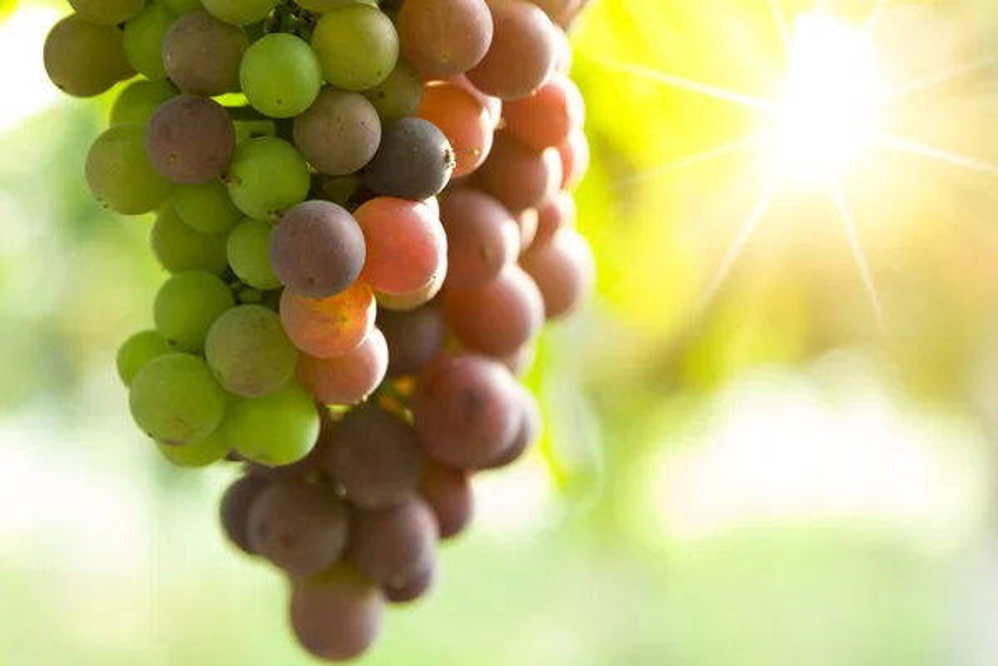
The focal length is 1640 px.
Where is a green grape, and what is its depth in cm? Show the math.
Location: (177, 400)
Opposite edges: (132, 385), (223, 415)
Span in pixels = √((223 - 132)² + (415 - 385)²) = 96 px
True span ≈ 1.4 cm
Depth = focal length · true span / span in pixels = 1640 · 1.4 / 96 = 23.9 cm
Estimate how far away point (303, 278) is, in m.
0.224
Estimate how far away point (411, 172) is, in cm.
23.3
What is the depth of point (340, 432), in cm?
26.9
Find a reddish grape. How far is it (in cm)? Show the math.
Location: (464, 410)
Opposite edges: (456, 467), (473, 355)
Span in pixels = √((473 - 456)² + (467 - 355)²) = 113 px
True span ≈ 1.9 cm
Depth = focal length · true span / span in pixels = 1640 · 1.9 / 113 = 27.6 cm
